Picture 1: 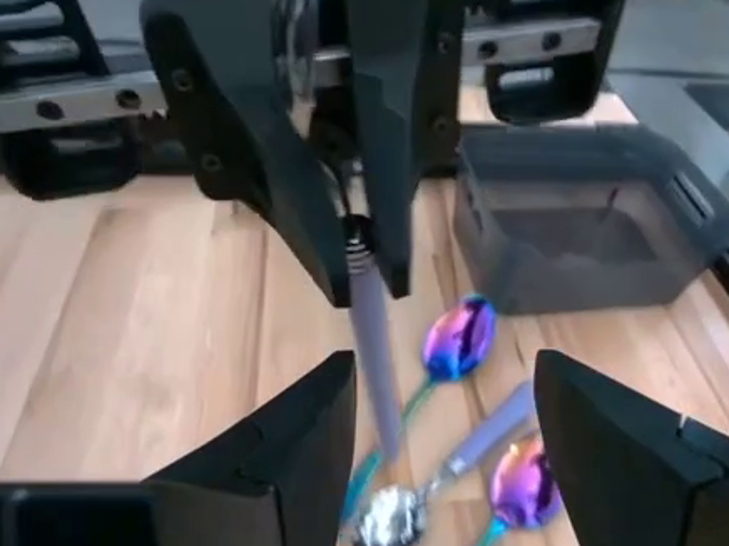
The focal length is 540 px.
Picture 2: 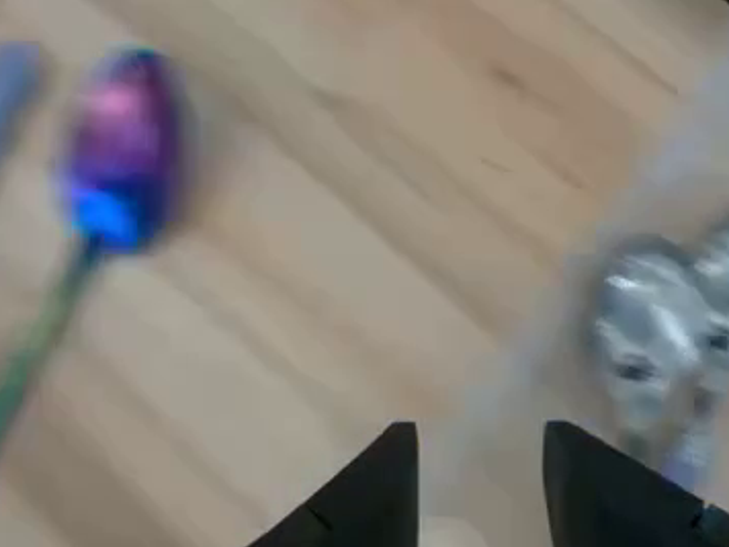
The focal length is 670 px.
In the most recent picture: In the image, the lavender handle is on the left.
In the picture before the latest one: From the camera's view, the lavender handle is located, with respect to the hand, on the right.
